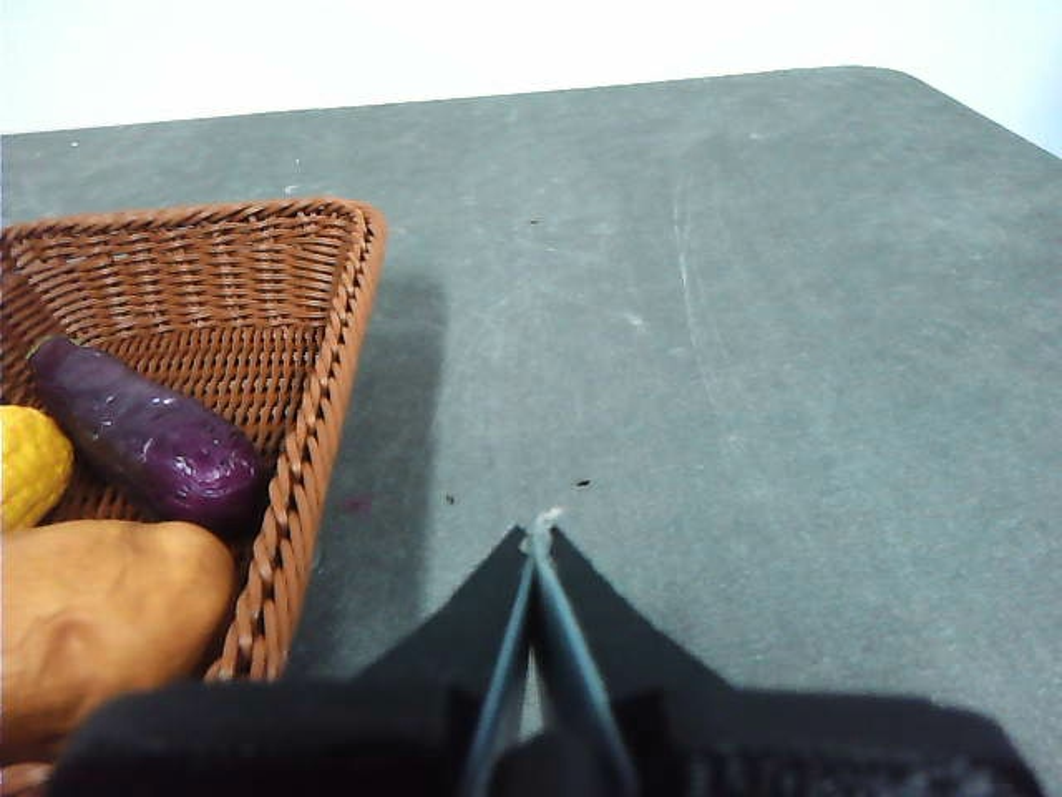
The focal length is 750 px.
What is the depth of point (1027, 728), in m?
0.211
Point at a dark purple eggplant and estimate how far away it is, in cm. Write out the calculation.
Position in the image: (151, 439)
Edges: (113, 484), (173, 390)
Size in pixels = sqrt((173 - 113)^2 + (484 - 390)^2) = 112 px
Actual size: about 3.6 cm
Distance from the camera = focal length * actual size / size in pixels = 750 * 3.6 / 112 = 24.1 cm
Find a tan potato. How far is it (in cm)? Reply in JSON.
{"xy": [92, 616], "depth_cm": 17.9}
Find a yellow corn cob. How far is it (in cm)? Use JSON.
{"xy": [25, 467], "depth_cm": 24.8}
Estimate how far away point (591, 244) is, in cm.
45.6
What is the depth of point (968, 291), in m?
0.390
